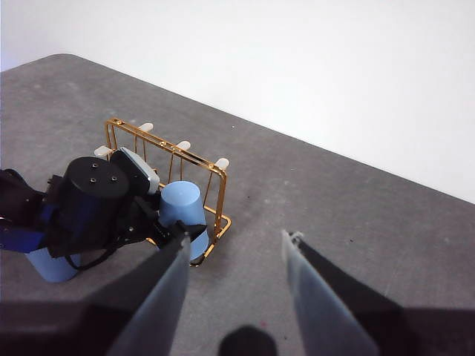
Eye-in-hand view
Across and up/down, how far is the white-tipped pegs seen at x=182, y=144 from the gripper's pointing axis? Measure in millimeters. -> 99 left; 78 down
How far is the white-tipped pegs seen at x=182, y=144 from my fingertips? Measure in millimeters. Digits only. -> 436
